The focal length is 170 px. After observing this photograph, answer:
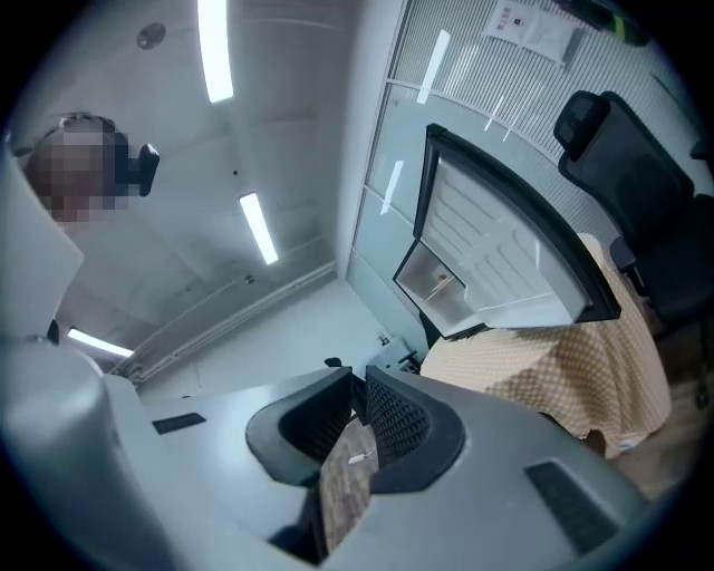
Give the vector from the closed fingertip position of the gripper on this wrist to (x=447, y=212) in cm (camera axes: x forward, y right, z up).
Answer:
(26.6, 22.9, 23.3)

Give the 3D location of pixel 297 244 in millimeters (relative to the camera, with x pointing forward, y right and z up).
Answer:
(3491, -1324, 871)

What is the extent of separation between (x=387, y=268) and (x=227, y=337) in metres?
3.52

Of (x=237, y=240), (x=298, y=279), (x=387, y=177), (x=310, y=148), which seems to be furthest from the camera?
(x=298, y=279)

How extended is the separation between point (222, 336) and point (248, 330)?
64.9cm

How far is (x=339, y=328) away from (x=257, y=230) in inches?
89.84

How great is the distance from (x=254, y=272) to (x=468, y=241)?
3.78 m

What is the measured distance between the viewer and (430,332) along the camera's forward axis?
1725 mm

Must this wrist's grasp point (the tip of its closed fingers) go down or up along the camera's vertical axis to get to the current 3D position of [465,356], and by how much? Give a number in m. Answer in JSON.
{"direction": "down", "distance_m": 0.222}

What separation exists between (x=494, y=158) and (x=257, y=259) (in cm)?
367.2

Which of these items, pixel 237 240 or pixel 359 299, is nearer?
pixel 237 240

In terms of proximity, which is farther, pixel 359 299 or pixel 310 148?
pixel 359 299

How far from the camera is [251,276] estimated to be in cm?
249.7

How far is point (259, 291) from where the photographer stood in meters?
3.57

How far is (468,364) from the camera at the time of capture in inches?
19.59

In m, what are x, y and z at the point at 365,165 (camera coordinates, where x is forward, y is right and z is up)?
(1.617, 0.075, 1.301)

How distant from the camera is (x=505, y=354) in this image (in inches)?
14.45

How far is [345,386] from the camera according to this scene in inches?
3.93

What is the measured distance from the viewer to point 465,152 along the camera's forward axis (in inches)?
8.13

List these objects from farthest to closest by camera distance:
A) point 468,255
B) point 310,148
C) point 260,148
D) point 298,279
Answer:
1. point 298,279
2. point 310,148
3. point 260,148
4. point 468,255

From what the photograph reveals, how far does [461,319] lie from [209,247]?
3478 mm

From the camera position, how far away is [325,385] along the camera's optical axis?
87 mm

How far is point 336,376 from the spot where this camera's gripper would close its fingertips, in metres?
0.01

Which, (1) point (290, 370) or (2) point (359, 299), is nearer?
(1) point (290, 370)

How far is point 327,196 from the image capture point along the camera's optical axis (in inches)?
100.86

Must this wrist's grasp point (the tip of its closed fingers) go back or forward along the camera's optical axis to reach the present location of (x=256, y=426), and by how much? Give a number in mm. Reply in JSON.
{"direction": "back", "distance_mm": 55}

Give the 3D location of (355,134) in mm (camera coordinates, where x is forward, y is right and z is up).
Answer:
(1464, -34, 1623)
